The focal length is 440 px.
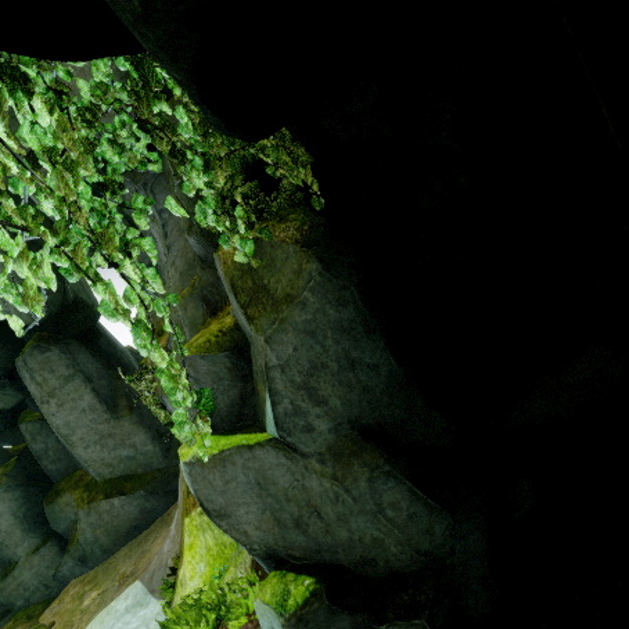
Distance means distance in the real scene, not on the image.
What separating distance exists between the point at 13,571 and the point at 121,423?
5.61m

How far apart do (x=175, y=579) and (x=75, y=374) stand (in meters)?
7.91

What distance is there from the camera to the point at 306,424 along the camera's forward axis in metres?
4.86

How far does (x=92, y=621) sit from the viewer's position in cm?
1081

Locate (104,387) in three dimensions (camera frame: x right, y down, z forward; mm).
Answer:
(-6939, 2474, 15131)

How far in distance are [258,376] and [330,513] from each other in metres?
1.77

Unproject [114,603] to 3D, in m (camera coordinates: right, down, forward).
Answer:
(-4.91, 7.16, 10.92)

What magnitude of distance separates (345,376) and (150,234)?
6.88 meters

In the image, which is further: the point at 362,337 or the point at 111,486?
the point at 111,486

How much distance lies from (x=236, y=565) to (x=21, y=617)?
1104cm

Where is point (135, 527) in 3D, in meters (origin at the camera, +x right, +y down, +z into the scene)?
(-5.54, 6.65, 13.85)

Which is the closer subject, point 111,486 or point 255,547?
point 255,547

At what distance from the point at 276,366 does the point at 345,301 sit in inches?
40.9

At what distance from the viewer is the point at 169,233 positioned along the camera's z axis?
8.37m

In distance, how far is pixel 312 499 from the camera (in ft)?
16.3

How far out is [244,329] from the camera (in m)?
5.22

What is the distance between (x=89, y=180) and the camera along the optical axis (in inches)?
144

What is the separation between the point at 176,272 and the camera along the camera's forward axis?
8416mm

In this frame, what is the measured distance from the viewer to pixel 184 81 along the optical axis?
224 cm

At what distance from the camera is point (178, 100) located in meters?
6.90

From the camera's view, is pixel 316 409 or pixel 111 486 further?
pixel 111 486

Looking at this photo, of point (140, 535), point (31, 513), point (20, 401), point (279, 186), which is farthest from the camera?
point (20, 401)

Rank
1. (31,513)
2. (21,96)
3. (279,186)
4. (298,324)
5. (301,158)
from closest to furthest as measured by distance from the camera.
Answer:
(21,96) < (298,324) < (301,158) < (279,186) < (31,513)
